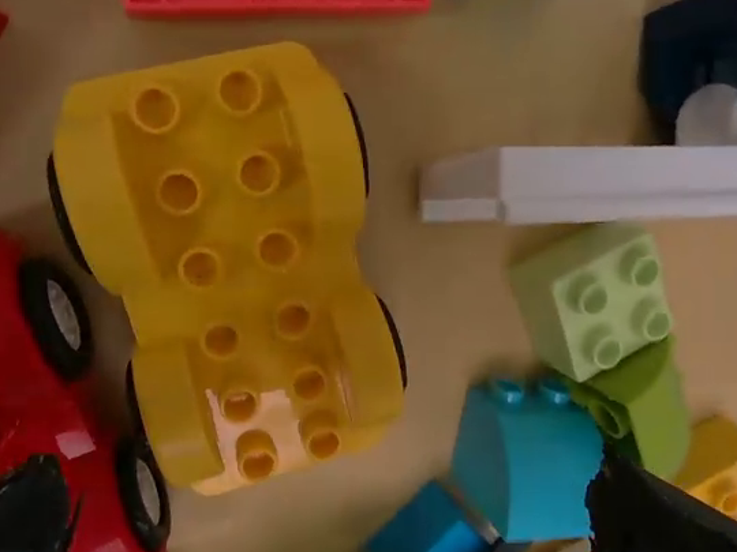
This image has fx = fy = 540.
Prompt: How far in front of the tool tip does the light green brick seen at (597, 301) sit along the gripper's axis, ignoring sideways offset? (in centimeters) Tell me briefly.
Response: The light green brick seen at (597, 301): 5.6 centimetres.

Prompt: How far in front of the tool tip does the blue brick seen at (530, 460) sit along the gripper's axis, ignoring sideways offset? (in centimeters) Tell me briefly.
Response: About 4.1 centimetres along the axis.

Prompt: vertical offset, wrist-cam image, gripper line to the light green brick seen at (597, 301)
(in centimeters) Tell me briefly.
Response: Should be 0.9 centimetres up.

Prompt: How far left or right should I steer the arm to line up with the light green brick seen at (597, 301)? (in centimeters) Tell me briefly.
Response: Around 7.2 centimetres to the right.

